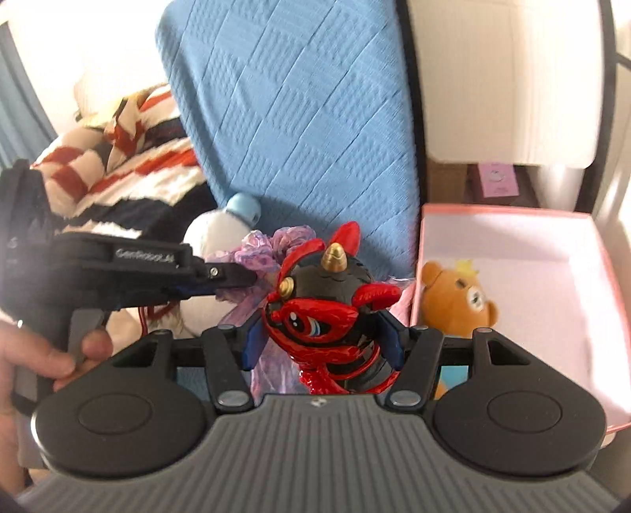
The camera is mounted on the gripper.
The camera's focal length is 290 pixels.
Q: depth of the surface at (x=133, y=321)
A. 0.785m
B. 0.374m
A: B
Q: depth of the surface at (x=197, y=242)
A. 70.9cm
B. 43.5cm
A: B
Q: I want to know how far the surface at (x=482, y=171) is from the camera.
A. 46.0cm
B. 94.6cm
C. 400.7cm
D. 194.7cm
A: B
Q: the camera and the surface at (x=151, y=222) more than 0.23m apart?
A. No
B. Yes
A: B
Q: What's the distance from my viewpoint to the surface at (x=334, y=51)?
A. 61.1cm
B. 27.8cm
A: B
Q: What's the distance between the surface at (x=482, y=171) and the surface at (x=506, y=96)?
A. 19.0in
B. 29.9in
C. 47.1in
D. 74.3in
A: B
